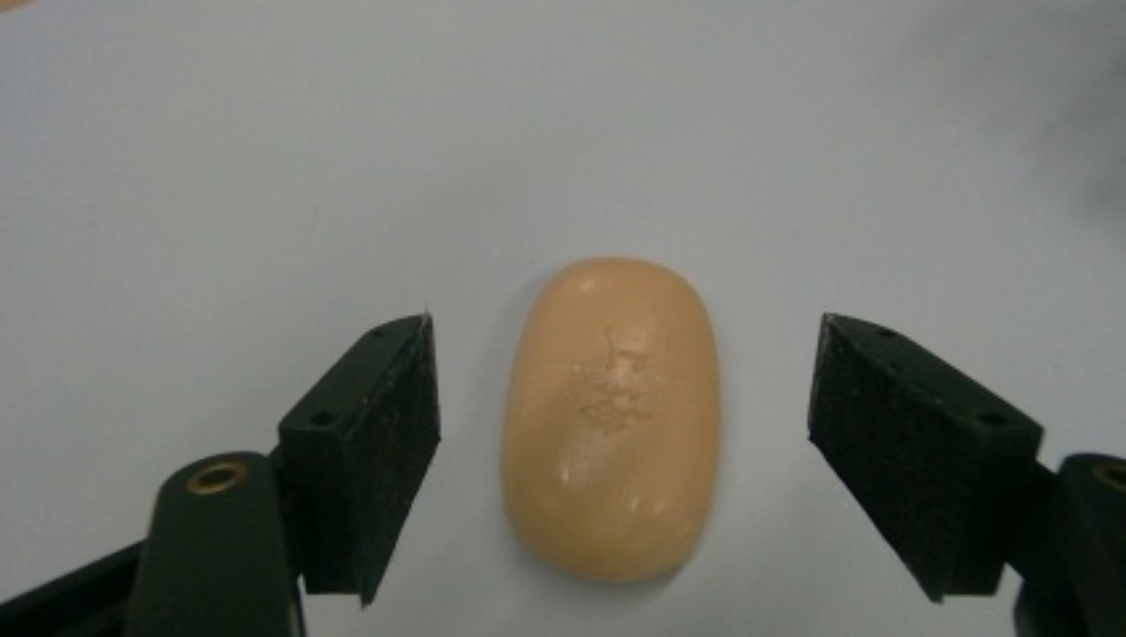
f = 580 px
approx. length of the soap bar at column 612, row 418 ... 87 mm
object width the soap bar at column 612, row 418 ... 55 mm
